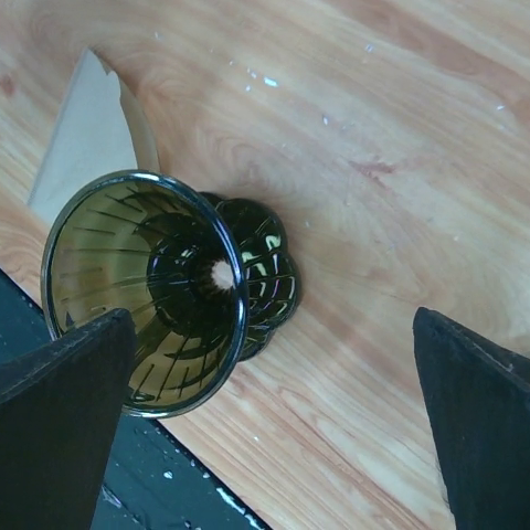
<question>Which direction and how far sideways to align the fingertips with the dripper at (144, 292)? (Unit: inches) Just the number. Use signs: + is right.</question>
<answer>-2.4</answer>
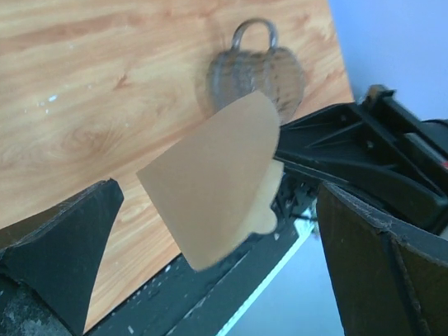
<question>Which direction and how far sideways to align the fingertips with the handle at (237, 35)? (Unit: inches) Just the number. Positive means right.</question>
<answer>1.1</answer>
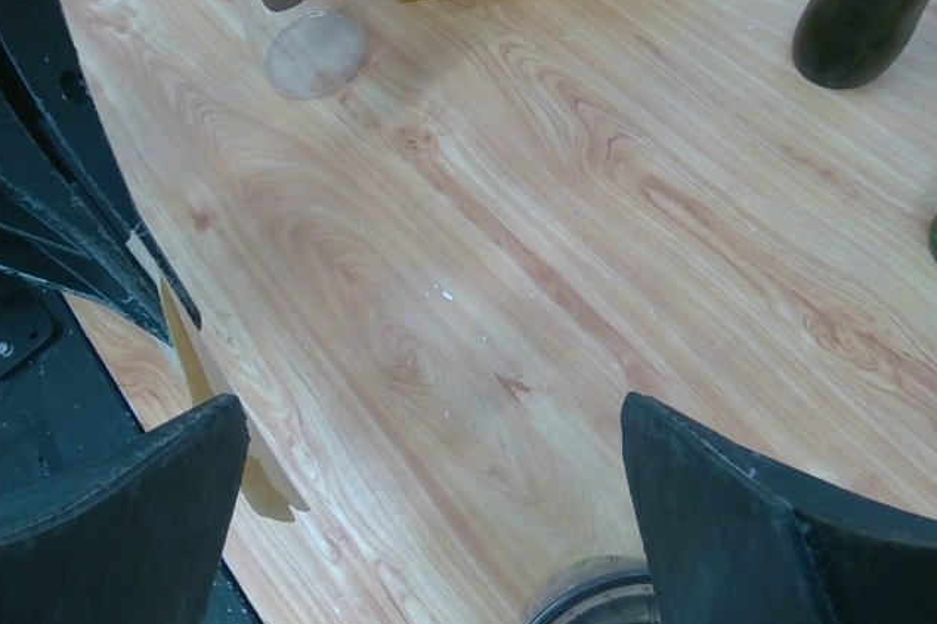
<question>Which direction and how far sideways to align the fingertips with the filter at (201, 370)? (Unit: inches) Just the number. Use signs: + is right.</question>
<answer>-2.7</answer>
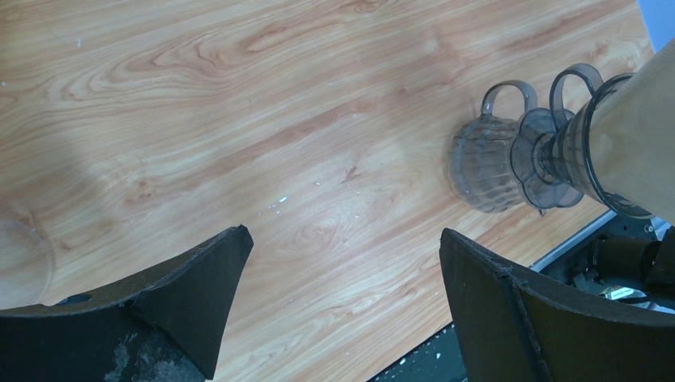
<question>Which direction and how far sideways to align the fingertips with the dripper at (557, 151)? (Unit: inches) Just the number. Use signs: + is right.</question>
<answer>6.6</answer>
